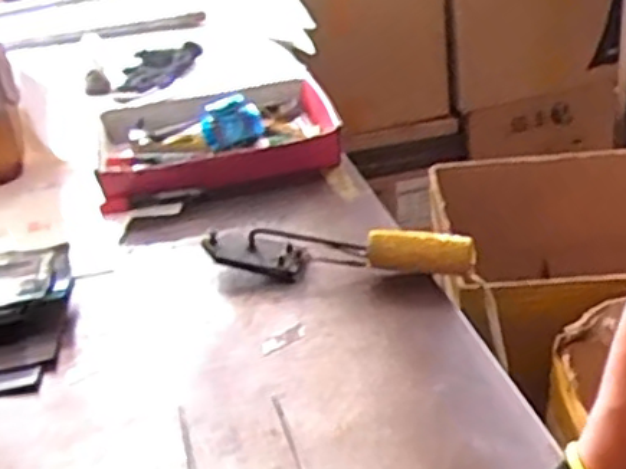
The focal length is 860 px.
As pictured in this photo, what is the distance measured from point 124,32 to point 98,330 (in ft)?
4.05

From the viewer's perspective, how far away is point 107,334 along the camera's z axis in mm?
824

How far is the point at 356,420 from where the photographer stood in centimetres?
66.0

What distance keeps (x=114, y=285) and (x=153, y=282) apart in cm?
4.3

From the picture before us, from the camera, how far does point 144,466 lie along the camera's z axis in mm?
645

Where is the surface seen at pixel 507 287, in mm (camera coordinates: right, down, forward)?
(274, 74, 1218)

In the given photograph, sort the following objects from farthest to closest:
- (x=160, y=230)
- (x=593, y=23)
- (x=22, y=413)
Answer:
(x=593, y=23) > (x=160, y=230) > (x=22, y=413)

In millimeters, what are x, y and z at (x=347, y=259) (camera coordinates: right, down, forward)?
(35, 25, 864)

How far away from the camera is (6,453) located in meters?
0.67

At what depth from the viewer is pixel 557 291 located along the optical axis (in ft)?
4.07

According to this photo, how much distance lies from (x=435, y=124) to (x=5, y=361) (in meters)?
1.91

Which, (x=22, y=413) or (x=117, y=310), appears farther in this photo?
(x=117, y=310)

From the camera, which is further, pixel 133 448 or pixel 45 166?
pixel 45 166

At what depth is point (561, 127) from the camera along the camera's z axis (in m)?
2.61

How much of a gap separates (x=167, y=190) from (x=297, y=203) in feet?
0.54

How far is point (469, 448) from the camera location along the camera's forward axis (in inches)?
24.64

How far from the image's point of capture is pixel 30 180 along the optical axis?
123.0 cm

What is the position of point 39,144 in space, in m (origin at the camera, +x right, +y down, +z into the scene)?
(-0.395, -0.130, 1.235)

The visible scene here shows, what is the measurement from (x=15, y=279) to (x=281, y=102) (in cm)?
55.0

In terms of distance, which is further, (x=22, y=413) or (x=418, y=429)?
(x=22, y=413)

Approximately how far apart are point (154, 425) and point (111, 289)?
0.26 metres

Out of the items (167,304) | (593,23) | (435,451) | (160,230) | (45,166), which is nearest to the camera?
(435,451)

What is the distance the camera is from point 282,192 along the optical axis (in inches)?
42.10
